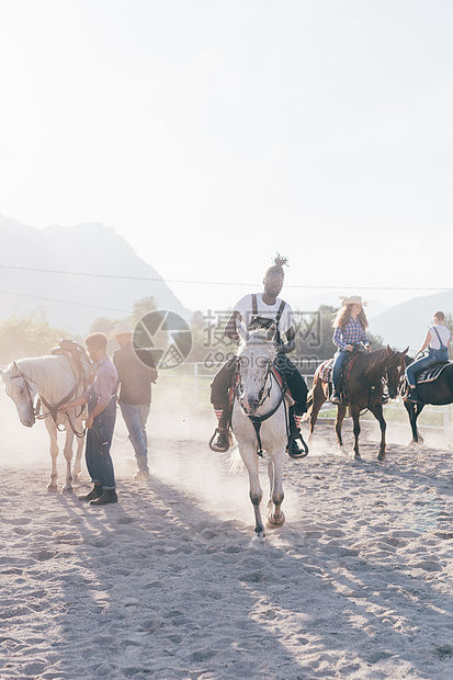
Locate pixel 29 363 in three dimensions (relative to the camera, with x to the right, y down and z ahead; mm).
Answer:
(-2607, 311, 6898)

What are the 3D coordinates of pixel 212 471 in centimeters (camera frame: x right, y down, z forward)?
(-24, 220, 875)

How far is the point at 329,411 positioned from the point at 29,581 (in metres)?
16.6

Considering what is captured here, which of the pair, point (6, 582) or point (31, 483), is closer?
point (6, 582)

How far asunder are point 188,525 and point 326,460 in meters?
4.34

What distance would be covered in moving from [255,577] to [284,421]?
5.04ft

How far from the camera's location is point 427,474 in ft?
26.6

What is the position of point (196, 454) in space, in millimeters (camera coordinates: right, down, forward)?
(-587, 2272, 10352)

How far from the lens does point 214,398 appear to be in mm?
5570

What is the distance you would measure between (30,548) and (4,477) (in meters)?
3.57

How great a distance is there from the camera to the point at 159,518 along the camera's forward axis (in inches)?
236

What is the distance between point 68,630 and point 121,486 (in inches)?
165

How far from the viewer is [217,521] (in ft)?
19.3

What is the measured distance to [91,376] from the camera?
7.59 meters

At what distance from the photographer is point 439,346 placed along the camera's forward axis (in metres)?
10.4

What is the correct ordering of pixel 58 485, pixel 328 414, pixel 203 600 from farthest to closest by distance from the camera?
pixel 328 414 → pixel 58 485 → pixel 203 600

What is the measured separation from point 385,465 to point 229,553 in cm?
473

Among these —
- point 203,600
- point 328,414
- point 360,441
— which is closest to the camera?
point 203,600

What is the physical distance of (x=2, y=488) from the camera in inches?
289

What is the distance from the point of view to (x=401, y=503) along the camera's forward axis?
6.40 meters

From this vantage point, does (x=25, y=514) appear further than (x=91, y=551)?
Yes

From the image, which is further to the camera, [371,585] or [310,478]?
[310,478]

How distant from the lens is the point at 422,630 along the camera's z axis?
333cm
